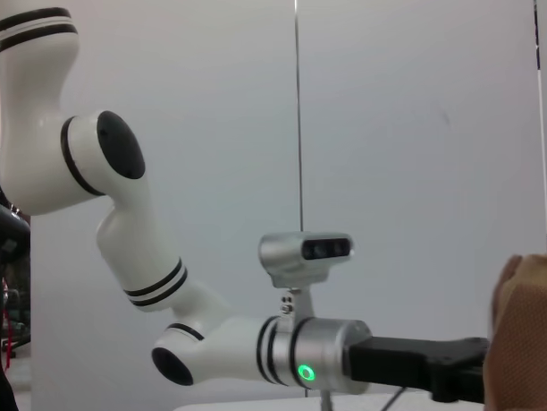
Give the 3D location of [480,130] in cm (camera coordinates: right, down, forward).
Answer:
(33.3, -12.1, 87.4)

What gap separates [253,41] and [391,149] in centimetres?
27.2

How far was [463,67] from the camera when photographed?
0.874m

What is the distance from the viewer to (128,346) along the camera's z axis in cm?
79.4

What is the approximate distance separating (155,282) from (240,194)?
32.0 cm

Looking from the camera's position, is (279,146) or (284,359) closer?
(284,359)

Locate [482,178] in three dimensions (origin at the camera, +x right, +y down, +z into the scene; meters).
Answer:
(0.335, -0.043, 0.871)

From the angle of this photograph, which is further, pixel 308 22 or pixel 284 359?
pixel 308 22

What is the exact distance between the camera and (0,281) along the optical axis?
151.1cm

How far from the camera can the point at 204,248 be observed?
2.656 ft

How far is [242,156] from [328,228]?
173 mm

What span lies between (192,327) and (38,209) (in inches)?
7.31

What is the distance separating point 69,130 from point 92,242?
38.0cm

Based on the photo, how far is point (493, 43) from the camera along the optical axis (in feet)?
2.895

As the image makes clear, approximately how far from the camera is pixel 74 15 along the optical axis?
800 millimetres

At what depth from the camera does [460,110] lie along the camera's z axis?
34.29 inches

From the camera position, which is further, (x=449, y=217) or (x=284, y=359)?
(x=449, y=217)

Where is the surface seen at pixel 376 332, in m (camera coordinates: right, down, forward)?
(0.159, 0.196, 0.837)

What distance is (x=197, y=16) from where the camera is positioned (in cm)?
82.3

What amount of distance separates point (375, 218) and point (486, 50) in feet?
1.078

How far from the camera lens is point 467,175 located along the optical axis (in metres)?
0.868
